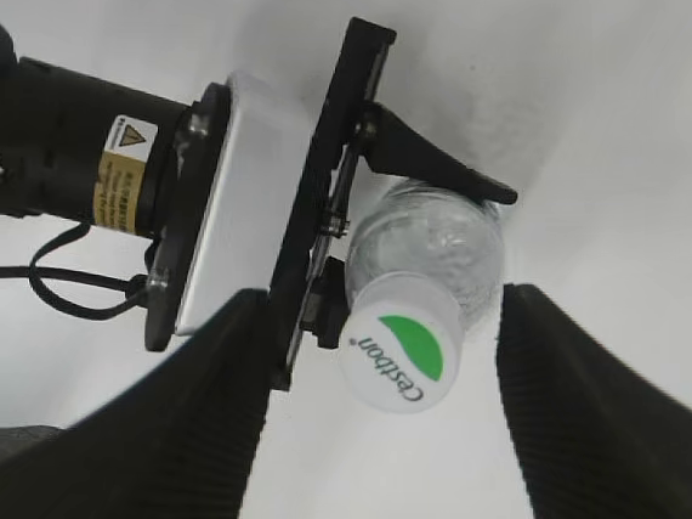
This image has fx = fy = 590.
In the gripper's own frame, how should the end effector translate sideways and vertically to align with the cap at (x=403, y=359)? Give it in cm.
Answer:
right 0.5 centimetres, down 2.8 centimetres
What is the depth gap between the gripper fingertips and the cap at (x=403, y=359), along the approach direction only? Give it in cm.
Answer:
about 2.6 centimetres
